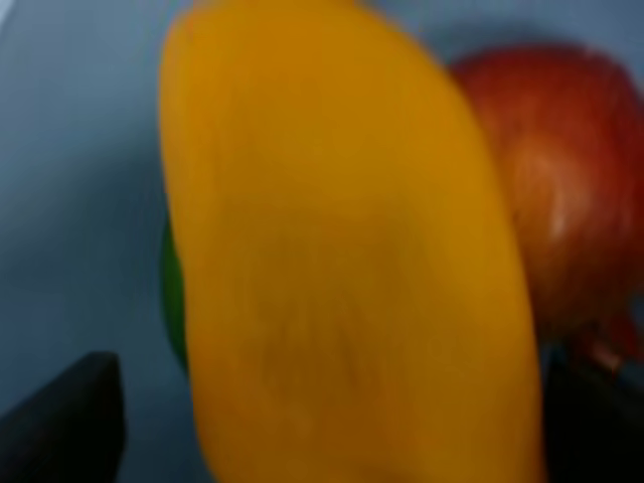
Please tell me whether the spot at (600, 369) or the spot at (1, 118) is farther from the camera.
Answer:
The spot at (1, 118).
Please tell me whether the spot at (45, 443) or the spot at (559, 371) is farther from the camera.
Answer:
The spot at (559, 371).
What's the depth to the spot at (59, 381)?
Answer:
Approx. 4.0 inches.
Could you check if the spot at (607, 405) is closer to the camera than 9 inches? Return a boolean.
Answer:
True
